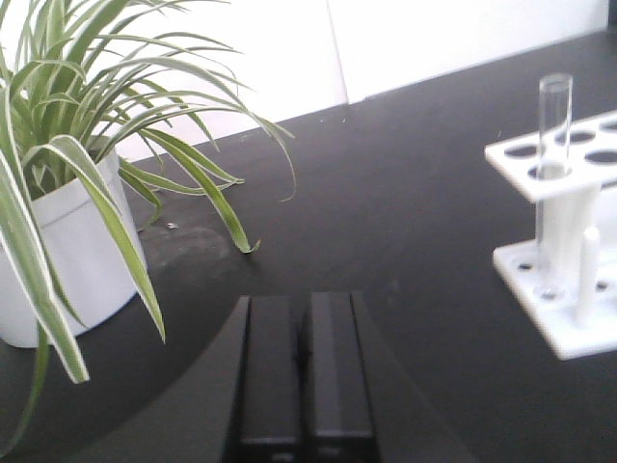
the spot at pixel (517, 98)/the spot at pixel (393, 212) closer to camera: spot at pixel (393, 212)
camera depth of the spot at pixel (24, 77) (m): 0.322
closest to lens, the spot at pixel (422, 15) or the spot at pixel (105, 221): spot at pixel (105, 221)
more remote of the spot at pixel (221, 228) and the spot at pixel (511, 20): spot at pixel (511, 20)
the spot at pixel (511, 20) to the spot at pixel (422, 15) straight line (m): 0.151
straight-line distance the spot at pixel (517, 98) to the spot at pixel (393, 212) (m): 0.308
